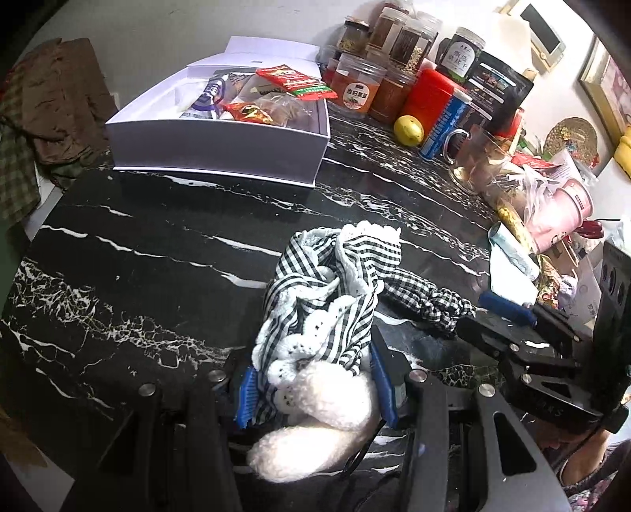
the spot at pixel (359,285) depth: 9.6 centimetres
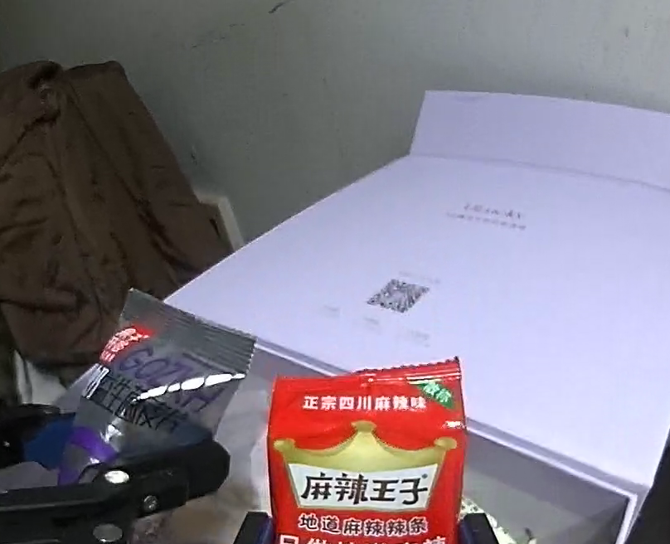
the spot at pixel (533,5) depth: 31.0 centimetres
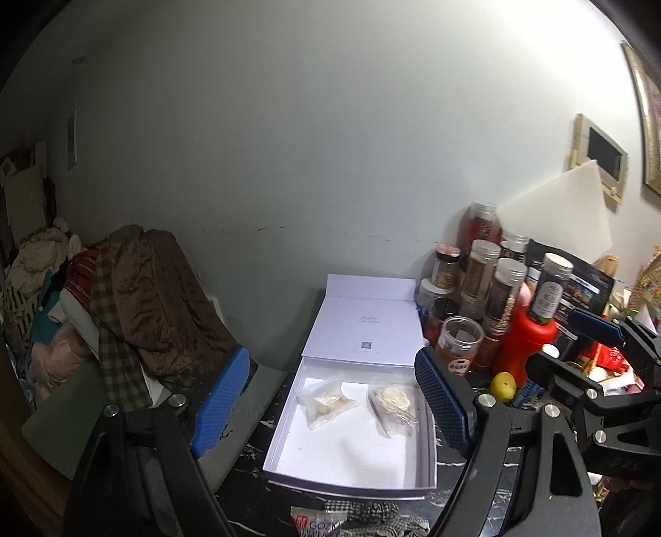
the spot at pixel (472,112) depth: 39.2 centimetres
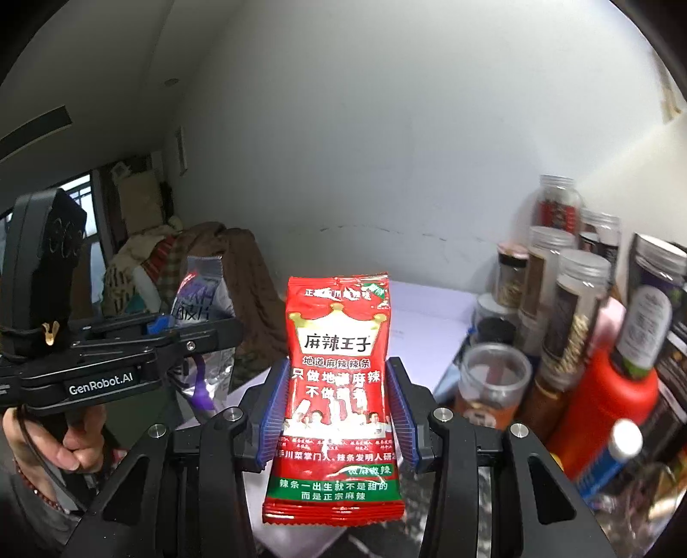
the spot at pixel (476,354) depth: 27.4 centimetres
